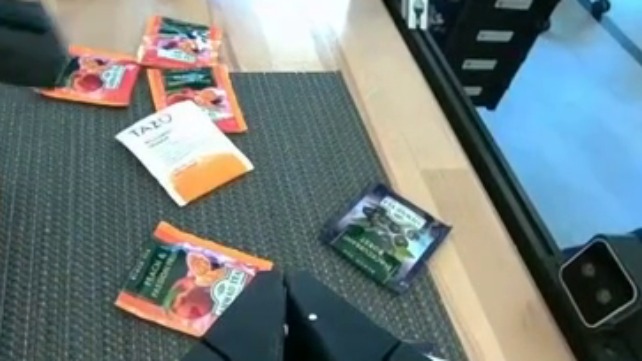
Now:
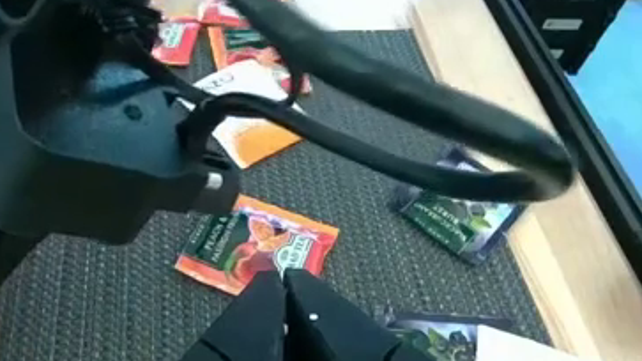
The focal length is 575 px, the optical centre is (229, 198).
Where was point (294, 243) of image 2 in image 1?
[230, 277]
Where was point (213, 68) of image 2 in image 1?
[152, 109]
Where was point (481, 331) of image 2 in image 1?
hidden
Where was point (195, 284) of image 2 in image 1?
[135, 319]
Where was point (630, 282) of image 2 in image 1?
[538, 306]
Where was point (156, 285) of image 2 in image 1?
[97, 322]
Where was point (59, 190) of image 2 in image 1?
moved
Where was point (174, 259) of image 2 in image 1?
[114, 296]
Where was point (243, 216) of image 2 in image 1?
[181, 252]
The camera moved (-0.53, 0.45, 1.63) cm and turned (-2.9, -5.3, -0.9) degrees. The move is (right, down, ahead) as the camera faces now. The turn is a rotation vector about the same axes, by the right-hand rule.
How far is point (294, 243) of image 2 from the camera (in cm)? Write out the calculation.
Match in image 1: (230, 277)
Lens distortion: small
Without the rotation = (230, 277) rotated by (2.9, 5.3, 0.9) degrees = (282, 248)
Parallax in x = 282 − 294 = -12 px
Pixels from centre = 282 − 229 = 53 px
Depth = (focal length × move right − pixels from centre × move ahead) / parallax = (575 × (-0.53) − 53 × 1.63) / (-12) = (-304.75 − 86.39) / (-12) = -391.14 / (-12) = 32.6 cm
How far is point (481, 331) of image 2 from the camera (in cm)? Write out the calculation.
Match in image 1: hidden, so can't triangulate
Estimated depth ≈ 30.6 cm
